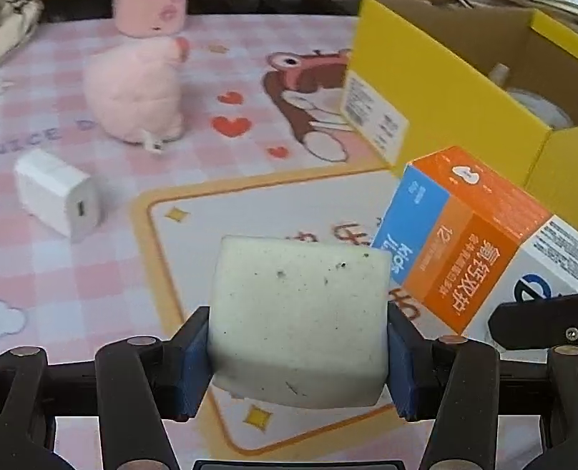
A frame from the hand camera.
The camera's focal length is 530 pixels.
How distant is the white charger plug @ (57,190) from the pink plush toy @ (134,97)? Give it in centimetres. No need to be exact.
11 cm.

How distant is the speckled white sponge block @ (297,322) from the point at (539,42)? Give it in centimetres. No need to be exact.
53 cm.

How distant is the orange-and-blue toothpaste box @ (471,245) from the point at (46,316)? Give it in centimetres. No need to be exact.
23 cm.

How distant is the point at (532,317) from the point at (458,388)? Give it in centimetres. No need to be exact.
11 cm.

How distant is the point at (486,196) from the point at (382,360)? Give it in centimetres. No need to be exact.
10 cm.

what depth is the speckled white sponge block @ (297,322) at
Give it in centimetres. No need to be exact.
14 cm.

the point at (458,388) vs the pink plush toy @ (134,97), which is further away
The pink plush toy @ (134,97).

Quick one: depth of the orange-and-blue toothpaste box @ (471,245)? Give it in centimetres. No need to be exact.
20 cm.

